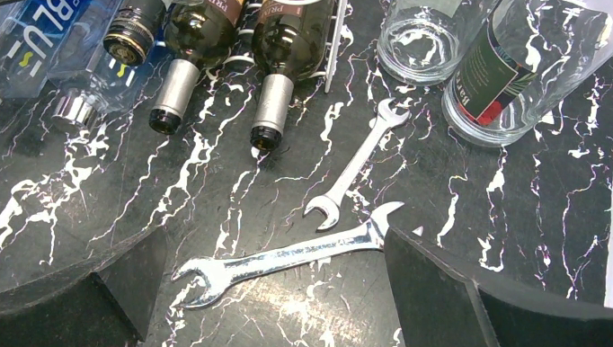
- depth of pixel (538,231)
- 38.2cm
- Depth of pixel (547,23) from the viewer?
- 31.1cm
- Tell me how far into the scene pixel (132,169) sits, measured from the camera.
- 36.9cm
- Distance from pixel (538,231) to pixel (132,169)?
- 39.5cm
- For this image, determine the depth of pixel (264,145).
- 35.3cm
